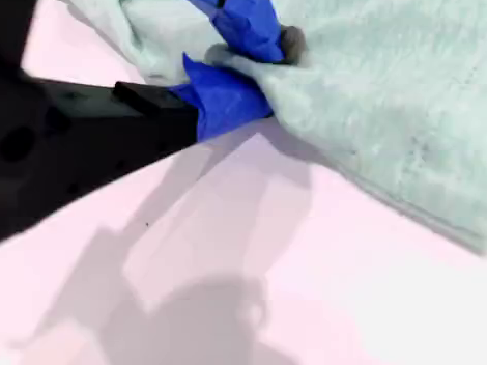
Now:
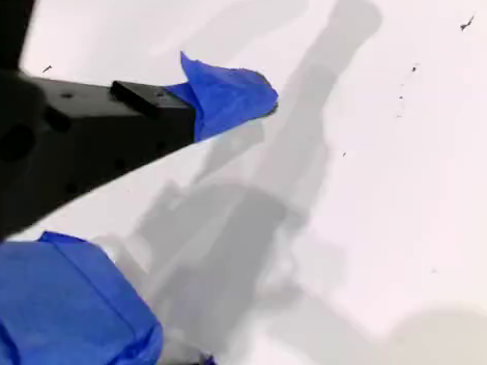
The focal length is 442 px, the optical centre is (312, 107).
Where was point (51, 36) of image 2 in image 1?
out of view
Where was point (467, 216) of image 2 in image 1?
out of view
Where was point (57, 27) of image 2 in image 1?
out of view
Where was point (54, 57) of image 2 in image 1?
out of view
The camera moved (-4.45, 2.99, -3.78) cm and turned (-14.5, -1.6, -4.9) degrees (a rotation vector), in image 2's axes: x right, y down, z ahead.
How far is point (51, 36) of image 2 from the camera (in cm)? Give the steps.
Match in image 1: out of view, so can't triangulate
Depth by eye ≈ 21.9 cm
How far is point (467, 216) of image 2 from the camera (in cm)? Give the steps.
Match in image 1: out of view, so can't triangulate
Depth by eye ≈ 13.2 cm
